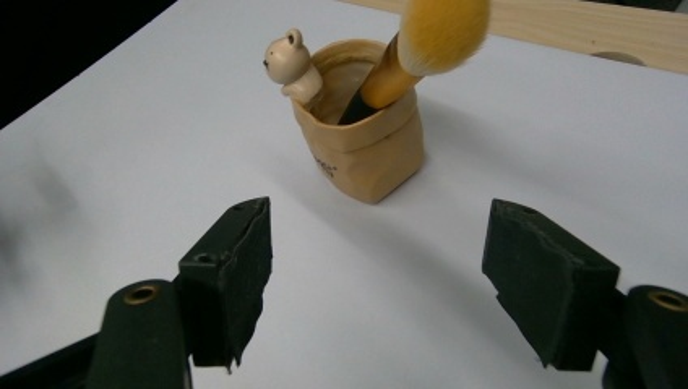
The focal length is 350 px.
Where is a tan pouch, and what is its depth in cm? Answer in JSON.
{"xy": [365, 151], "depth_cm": 20.0}
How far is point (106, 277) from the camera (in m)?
0.275
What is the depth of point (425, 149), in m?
0.254
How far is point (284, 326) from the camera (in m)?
0.212
